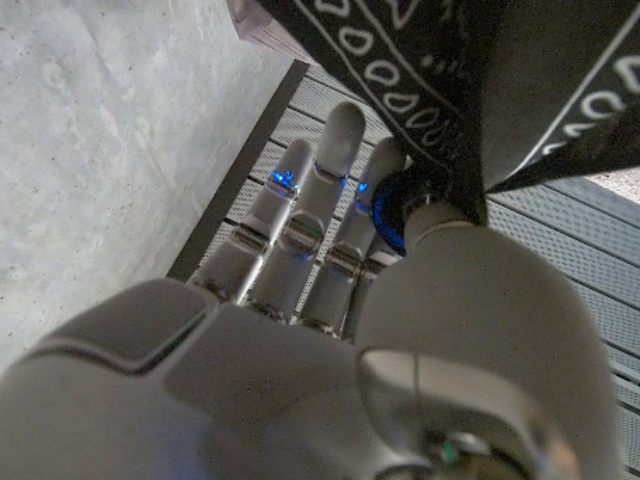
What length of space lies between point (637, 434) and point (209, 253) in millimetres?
1720

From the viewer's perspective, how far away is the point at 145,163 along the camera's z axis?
2.594 ft

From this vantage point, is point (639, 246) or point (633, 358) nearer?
point (633, 358)

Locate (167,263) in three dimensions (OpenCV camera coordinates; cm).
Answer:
(-52.8, 7.6, 108.7)

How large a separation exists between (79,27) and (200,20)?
34.1cm

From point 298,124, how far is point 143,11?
0.839 meters

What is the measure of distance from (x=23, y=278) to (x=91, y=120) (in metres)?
0.299

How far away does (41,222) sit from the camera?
0.574 m

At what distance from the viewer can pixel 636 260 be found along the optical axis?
1.407 m

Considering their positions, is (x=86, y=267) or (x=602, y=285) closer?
(x=86, y=267)

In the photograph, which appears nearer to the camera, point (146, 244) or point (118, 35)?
point (118, 35)

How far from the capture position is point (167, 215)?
3.208 feet

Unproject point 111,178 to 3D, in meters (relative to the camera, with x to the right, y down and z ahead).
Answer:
(-0.457, -0.122, 0.698)

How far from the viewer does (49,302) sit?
25.83 inches

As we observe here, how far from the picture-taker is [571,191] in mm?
1512

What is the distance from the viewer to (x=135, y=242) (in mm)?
863

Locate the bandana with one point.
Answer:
[529,89]

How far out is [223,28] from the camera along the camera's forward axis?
90.3 cm
